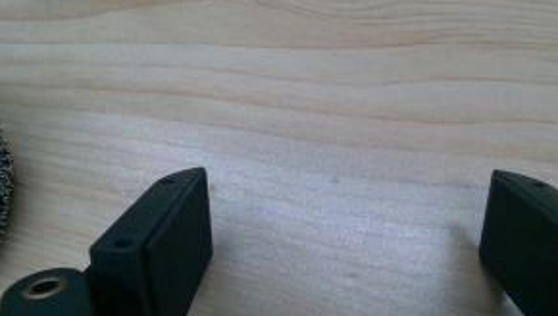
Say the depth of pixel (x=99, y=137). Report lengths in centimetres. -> 12.6 centimetres
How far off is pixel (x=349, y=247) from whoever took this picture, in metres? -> 0.104 metres
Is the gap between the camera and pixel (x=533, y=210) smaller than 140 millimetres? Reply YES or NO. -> YES
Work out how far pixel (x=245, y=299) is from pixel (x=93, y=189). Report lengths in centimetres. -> 5.2 centimetres
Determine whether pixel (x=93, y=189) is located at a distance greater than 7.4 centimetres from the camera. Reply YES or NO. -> YES
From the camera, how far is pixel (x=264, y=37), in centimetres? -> 14.4 centimetres
